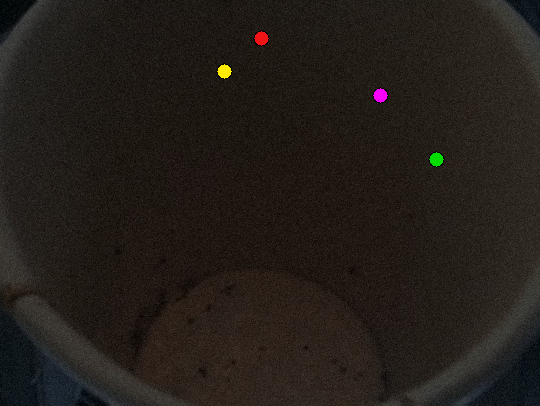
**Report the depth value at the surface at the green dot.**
91 millimetres.

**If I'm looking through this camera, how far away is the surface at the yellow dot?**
98 millimetres.

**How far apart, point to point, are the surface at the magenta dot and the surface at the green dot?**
13 millimetres.

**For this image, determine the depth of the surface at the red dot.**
94 millimetres.

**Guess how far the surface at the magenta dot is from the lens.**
95 millimetres.

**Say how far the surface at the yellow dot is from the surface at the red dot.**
8 millimetres.

